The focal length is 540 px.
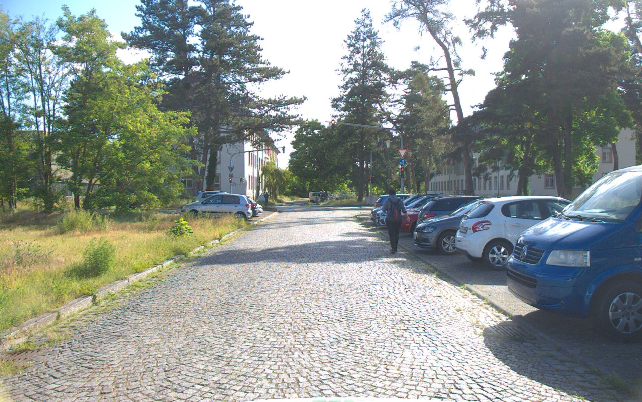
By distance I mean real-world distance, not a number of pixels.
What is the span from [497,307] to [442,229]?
20.7ft

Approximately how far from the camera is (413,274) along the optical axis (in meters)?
10.7

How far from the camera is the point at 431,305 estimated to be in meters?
7.55

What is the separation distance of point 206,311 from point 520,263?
4158 millimetres

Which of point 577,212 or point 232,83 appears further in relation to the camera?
point 232,83

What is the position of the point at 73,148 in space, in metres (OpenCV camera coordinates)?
(-13.40, -2.48, 28.58)

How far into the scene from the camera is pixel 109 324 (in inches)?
263

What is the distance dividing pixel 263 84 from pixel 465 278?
44.5 m

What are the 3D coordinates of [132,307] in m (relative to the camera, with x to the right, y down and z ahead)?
(-2.78, 1.49, 7.73)

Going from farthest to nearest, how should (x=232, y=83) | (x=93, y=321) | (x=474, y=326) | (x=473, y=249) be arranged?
1. (x=232, y=83)
2. (x=473, y=249)
3. (x=93, y=321)
4. (x=474, y=326)

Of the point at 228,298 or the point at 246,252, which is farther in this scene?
the point at 246,252

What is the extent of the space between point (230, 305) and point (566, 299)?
168 inches

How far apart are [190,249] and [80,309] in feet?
23.2

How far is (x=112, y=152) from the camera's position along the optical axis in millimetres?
24687

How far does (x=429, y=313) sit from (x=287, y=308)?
1893 millimetres

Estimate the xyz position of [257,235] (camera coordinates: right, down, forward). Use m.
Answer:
(-2.65, 1.37, 20.73)

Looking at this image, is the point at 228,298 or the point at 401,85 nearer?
the point at 228,298

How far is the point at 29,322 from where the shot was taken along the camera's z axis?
642cm

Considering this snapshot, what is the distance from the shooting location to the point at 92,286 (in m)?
8.33

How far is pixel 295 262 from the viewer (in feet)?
39.9

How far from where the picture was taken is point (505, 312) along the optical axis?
760 centimetres

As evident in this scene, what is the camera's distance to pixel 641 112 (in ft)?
193

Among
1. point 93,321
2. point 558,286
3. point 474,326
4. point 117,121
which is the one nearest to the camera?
point 558,286
